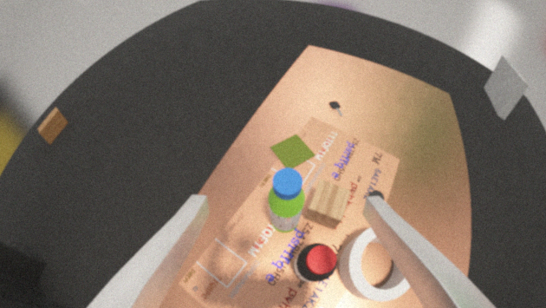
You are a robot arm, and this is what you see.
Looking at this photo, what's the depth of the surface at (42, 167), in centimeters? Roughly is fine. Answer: It's about 129 cm away.
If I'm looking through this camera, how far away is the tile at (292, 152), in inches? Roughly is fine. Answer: I'd estimate 15 in.
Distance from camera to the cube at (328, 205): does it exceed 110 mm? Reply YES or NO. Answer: YES
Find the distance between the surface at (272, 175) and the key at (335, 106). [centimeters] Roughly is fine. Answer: About 23 cm.
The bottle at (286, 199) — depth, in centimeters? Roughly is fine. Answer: 21 cm, roughly.
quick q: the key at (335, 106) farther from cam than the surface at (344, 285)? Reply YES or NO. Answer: YES
